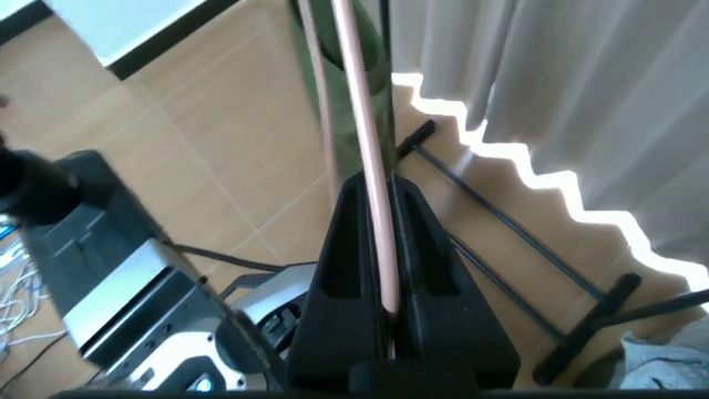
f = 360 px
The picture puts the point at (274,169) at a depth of 48.4 in.
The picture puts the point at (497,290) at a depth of 38.2 in.
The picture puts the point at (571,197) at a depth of 40.3 in.
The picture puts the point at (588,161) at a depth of 37.5 in.
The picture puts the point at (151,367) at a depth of 15.2 in.
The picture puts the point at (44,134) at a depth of 59.4 in.
